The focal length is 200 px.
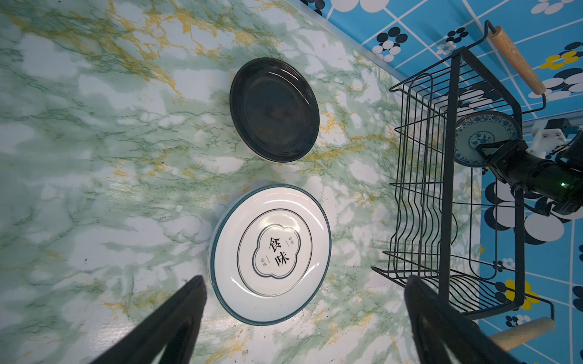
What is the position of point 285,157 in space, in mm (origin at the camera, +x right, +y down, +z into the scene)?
(-24, -20, 317)

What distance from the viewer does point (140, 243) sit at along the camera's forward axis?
0.25m

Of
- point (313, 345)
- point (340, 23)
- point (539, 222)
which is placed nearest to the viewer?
point (313, 345)

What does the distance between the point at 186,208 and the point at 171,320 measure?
0.23 metres

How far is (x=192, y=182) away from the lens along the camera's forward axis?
28.2cm

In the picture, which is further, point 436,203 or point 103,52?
point 436,203

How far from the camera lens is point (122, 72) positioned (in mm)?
249

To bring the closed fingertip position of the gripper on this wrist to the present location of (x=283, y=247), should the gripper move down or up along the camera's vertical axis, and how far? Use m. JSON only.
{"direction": "down", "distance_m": 0.058}

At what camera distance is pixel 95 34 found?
0.785ft

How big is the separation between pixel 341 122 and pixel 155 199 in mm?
338

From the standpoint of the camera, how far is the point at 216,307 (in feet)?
0.94

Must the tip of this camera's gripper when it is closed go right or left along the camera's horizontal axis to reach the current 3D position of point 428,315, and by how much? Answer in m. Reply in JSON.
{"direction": "right", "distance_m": 0.049}

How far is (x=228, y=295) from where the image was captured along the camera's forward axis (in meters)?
0.26

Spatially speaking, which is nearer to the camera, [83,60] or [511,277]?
[83,60]

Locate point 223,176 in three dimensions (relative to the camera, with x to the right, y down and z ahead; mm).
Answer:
(-115, 7, 302)

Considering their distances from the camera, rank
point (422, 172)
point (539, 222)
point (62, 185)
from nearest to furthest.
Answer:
point (62, 185)
point (422, 172)
point (539, 222)

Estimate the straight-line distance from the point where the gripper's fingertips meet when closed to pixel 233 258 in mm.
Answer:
209

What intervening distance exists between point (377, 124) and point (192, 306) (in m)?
0.47

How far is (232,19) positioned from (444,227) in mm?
450

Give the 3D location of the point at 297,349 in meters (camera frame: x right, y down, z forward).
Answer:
(-0.006, 0.282, 0.344)

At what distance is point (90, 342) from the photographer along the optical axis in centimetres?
22.4

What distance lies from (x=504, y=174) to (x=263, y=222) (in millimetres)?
511

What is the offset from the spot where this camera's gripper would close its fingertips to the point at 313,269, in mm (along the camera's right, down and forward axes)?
(20, 98, 232)

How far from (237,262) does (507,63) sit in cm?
70.1

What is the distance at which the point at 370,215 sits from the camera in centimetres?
44.4

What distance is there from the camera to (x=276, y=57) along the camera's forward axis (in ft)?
1.17

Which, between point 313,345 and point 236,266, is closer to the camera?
point 236,266
